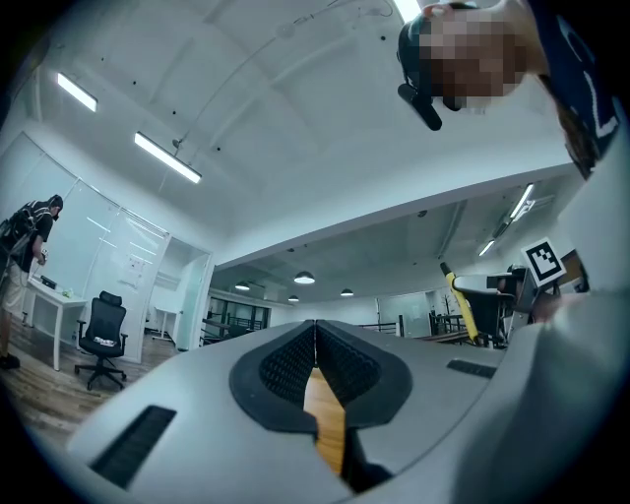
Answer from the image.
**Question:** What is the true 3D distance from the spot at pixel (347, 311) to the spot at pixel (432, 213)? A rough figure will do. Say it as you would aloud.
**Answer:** Five hundred forty-one centimetres

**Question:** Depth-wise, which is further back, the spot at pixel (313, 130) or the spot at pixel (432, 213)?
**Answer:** The spot at pixel (432, 213)

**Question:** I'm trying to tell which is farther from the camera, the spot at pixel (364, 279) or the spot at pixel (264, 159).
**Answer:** The spot at pixel (364, 279)

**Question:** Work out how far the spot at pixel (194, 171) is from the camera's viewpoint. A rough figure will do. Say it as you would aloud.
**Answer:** One hundred sixty-eight centimetres

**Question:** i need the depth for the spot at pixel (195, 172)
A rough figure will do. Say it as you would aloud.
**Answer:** One hundred sixty-nine centimetres

